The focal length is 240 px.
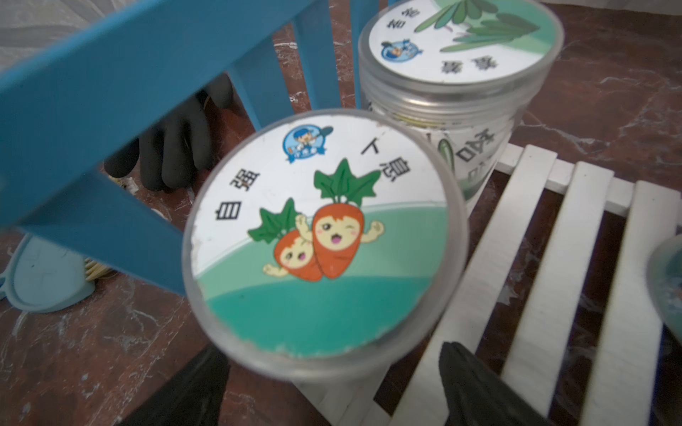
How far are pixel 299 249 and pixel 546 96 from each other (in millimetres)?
285

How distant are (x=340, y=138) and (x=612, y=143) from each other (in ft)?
0.80

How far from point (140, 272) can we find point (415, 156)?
0.348 ft

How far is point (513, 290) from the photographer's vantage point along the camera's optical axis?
14.7 centimetres

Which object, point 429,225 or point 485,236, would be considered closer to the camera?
point 429,225

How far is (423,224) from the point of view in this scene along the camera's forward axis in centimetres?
6.3

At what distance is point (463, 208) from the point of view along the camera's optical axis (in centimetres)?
6.6

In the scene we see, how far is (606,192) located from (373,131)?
17.1 centimetres

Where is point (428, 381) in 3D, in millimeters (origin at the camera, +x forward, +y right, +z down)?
(117, 46, 76)

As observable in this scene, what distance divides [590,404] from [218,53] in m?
0.19

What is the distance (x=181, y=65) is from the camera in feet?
0.22

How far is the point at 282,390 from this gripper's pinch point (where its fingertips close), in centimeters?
7.0

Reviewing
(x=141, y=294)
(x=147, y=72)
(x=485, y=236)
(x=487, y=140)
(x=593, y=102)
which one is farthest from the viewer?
(x=593, y=102)

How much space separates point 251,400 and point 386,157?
0.488ft

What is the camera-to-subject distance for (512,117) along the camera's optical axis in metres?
0.10

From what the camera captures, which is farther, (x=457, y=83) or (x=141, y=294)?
(x=141, y=294)

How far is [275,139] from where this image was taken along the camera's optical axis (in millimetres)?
89

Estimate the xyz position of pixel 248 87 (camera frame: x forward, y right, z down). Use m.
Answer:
(0.091, -0.032, -0.045)

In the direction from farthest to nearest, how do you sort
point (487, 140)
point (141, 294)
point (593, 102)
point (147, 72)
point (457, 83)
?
point (593, 102) → point (141, 294) → point (487, 140) → point (457, 83) → point (147, 72)

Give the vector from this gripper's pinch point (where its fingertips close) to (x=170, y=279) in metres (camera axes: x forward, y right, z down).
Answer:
(0.007, -0.070, -0.025)

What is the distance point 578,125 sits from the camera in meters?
0.20

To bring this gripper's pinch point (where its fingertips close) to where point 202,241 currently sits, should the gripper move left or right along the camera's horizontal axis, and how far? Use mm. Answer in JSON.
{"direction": "left", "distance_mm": 39}

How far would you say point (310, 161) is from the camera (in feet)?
0.27

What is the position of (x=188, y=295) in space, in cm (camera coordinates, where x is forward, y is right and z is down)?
(6.4, -3.9, 2.0)

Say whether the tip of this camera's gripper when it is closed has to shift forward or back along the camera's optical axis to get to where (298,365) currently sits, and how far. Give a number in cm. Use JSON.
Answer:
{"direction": "back", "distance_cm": 4.2}

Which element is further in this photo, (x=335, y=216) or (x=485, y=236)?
(x=485, y=236)

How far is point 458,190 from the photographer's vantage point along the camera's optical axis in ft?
0.23
